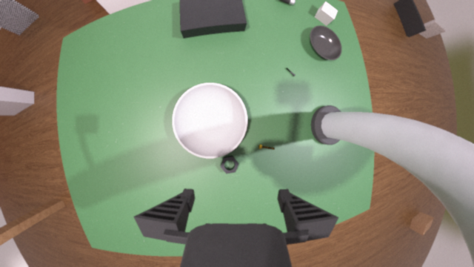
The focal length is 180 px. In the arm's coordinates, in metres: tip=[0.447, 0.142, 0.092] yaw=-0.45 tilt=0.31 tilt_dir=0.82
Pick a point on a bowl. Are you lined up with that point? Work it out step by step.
Bowl: pixel (209, 120)
Going straight down, the gripper lands at: (227, 157)
Offset right in the picture ≈ -0.033 m
Offset up in the picture ≈ 0.072 m
Picture right, in the arm's axes = (cos(yaw), sin(yaw)) = (cos(-0.45), sin(-0.45)) = (0.900, -0.435)
Picture up, in the arm's axes = (-sin(yaw), cos(yaw)) = (0.435, 0.900)
Move = offset right × picture right + offset up × picture up = -0.033 × (0.900, -0.435) + 0.072 × (0.435, 0.900) = (0.002, 0.079) m
Target = tip + move = (0.447, 0.142) + (0.002, 0.079) = (0.449, 0.221) m
Length of the move = √(0.002² + 0.079²) = 0.079 m
Lined up (within 0.02 m)? 0.079 ≥ 0.02, so no
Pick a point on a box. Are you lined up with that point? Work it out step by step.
Box: pixel (211, 17)
Going straight down, the gripper lands at: (227, 157)
Offset right in the picture ≈ -0.035 m
Offset up in the picture ≈ 0.284 m
Picture right, in the arm's axes = (cos(yaw), sin(yaw)) = (cos(-0.45), sin(-0.45)) = (0.900, -0.435)
Picture up, in the arm's axes = (-sin(yaw), cos(yaw)) = (0.435, 0.900)
Move = offset right × picture right + offset up × picture up = -0.035 × (0.900, -0.435) + 0.284 × (0.435, 0.900) = (0.092, 0.271) m
Target = tip + move = (0.447, 0.142) + (0.092, 0.271) = (0.539, 0.413) m
Length of the move = √(0.092² + 0.271²) = 0.286 m
Lined up (within 0.02 m)? 0.286 ≥ 0.02, so no
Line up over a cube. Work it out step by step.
Cube: pixel (326, 13)
Going straight down, the gripper lands at: (227, 157)
Offset right in the picture ≈ 0.238 m
Offset up in the picture ≈ 0.342 m
Picture right, in the arm's axes = (cos(yaw), sin(yaw)) = (cos(-0.45), sin(-0.45)) = (0.900, -0.435)
Picture up, in the arm's axes = (-sin(yaw), cos(yaw)) = (0.435, 0.900)
Move = offset right × picture right + offset up × picture up = 0.238 × (0.900, -0.435) + 0.342 × (0.435, 0.900) = (0.363, 0.204) m
Target = tip + move = (0.447, 0.142) + (0.363, 0.204) = (0.810, 0.346) m
Length of the move = √(0.363² + 0.204²) = 0.416 m
Lined up before the move (within 0.02 m)? 0.416 ≥ 0.02, so no
